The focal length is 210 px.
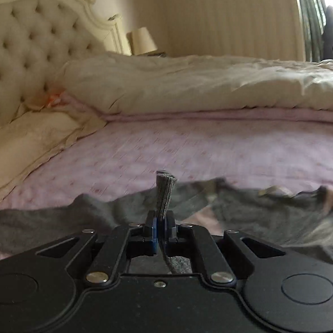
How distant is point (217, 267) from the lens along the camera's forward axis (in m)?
0.06

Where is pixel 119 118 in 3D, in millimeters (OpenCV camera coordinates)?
(-165, -168, 717)

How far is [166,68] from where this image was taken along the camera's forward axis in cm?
91.1

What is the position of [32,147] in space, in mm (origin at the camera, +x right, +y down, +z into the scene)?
(-422, -58, 572)

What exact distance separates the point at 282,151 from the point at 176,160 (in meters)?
0.22

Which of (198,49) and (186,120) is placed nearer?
(186,120)

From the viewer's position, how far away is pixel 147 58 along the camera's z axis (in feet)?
3.46

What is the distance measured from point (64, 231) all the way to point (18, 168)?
1.235 ft

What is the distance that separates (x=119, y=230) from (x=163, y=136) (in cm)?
46.7

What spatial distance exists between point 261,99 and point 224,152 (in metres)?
0.23

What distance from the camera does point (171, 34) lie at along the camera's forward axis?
209.3cm

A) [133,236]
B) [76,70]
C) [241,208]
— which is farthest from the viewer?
[76,70]

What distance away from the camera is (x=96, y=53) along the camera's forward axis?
1182mm

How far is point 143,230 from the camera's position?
10.0 cm

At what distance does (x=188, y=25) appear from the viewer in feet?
6.25

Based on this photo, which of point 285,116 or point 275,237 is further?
point 285,116

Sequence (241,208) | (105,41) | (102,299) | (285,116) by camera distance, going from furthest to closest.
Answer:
(105,41) → (285,116) → (241,208) → (102,299)

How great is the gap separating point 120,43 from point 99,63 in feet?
2.62

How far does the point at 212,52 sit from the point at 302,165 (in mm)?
2009

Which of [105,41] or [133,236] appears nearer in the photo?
[133,236]

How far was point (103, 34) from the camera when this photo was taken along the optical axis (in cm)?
125.0

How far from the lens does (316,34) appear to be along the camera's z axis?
1.35m

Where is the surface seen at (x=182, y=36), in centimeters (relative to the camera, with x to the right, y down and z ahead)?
(18.3, -145.0, 203.0)
